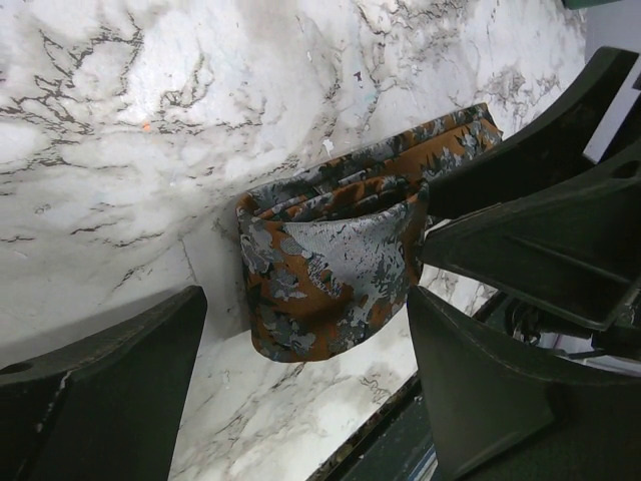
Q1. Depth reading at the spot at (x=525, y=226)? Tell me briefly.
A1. 159 mm, roughly.

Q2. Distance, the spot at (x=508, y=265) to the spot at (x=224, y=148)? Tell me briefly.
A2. Looks like 130 mm.

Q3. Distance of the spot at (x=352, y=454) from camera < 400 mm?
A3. Yep.

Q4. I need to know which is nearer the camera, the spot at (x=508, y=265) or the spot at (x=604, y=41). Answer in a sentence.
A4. The nearer one is the spot at (x=508, y=265).

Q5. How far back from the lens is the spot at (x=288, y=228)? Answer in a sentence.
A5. I'd estimate 131 mm.

